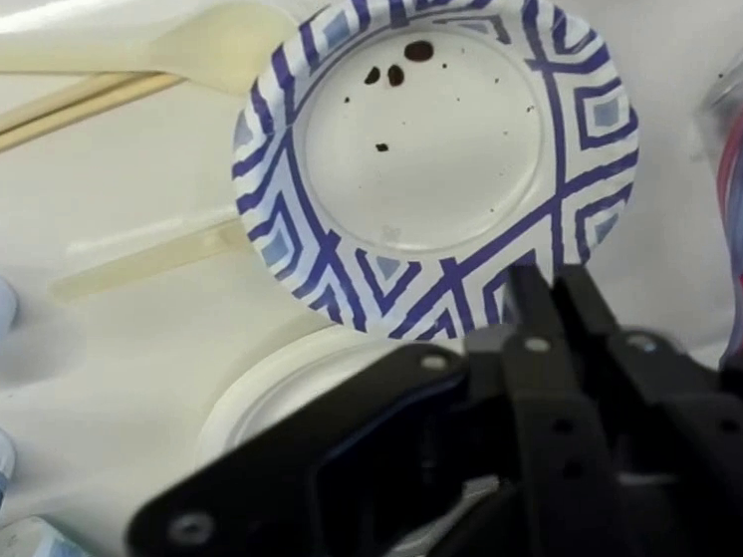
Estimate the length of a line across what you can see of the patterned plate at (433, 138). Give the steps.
True size ≈ 14.5 cm
Edges: (267, 265), (598, 35)
Size in the image = √((598 - 267)² + (265 - 35)²) = 403 px
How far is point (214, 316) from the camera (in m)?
0.339
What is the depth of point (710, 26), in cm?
28.5
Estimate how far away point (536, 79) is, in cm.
28.4
